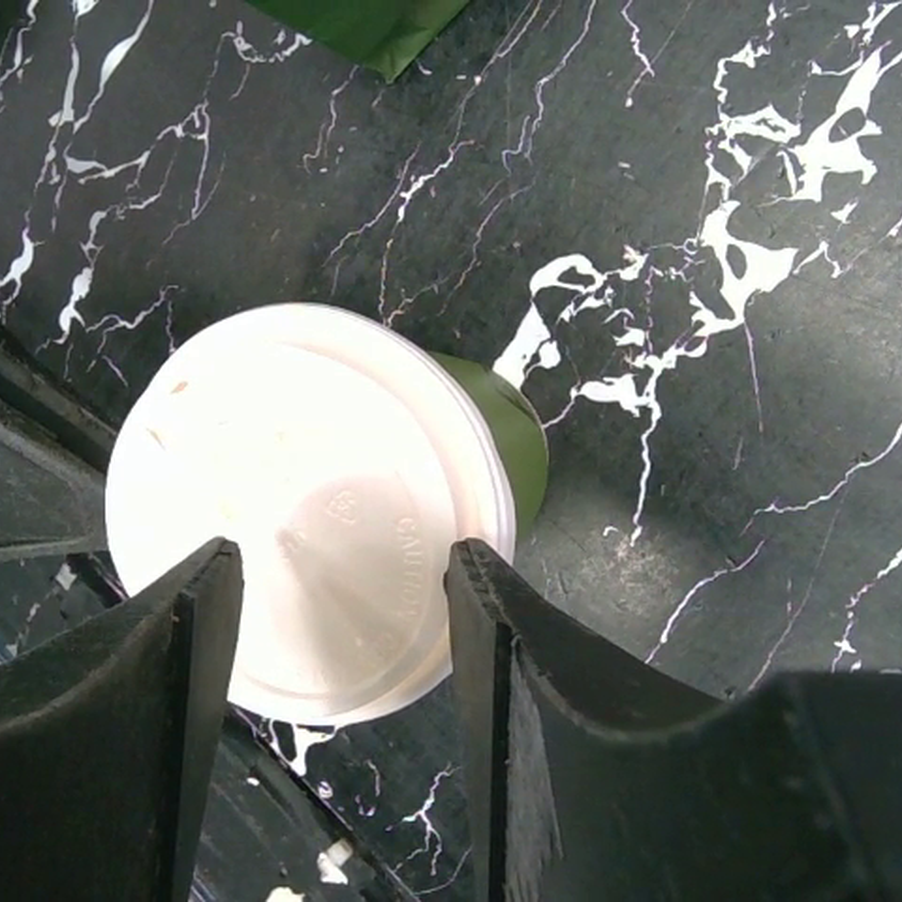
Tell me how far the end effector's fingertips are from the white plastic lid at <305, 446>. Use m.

0.023 meters.

